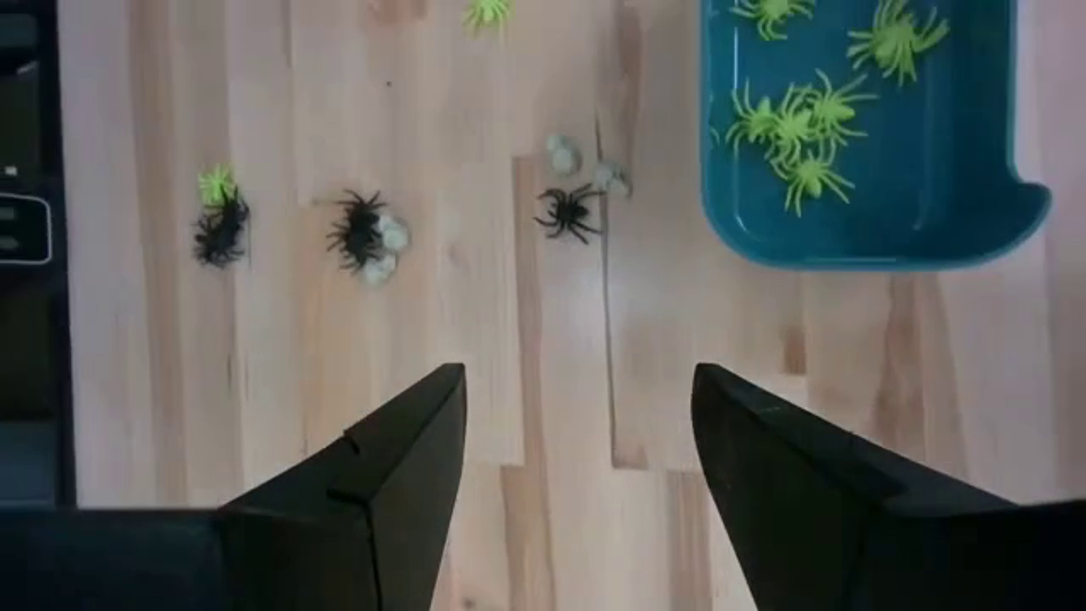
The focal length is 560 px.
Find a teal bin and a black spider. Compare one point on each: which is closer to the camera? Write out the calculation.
Teal bin: pixel (944, 209), depth: about 21.1 cm
Black spider: pixel (357, 236), depth: about 29.8 cm
Comparison: 21.1 < 29.8
Answer: teal bin
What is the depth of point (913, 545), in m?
0.054
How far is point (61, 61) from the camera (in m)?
0.367
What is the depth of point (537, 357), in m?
0.273
